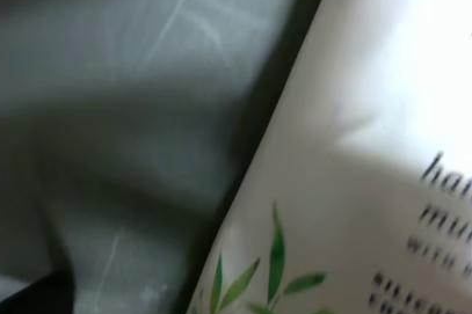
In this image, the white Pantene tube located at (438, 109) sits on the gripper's right.
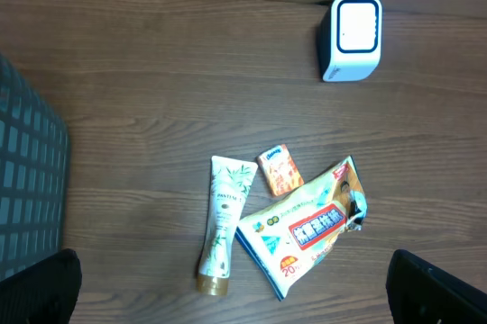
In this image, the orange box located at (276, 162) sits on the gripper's right.
